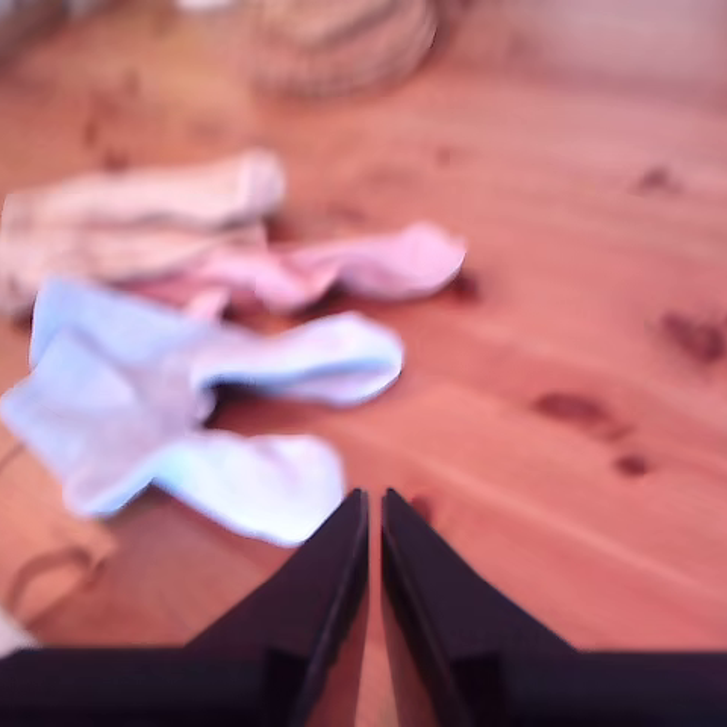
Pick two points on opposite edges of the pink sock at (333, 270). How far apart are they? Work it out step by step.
Real size ≈ 21.9 cm
Edges: (139, 295), (464, 254)
Apparent size = sqrt((464 - 139)^2 + (295 - 254)^2) = 328 px
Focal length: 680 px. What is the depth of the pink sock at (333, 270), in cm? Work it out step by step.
Distance = focal length * real size / apparent size = 680 * 21.9 / 328 = 45.4 cm
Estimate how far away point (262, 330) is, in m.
0.435
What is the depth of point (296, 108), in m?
0.601
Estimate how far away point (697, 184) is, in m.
0.433
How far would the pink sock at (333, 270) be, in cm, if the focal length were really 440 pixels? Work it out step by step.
Distance = focal length * real size / apparent size = 440 * 21.9 / 328 = 29.4 cm
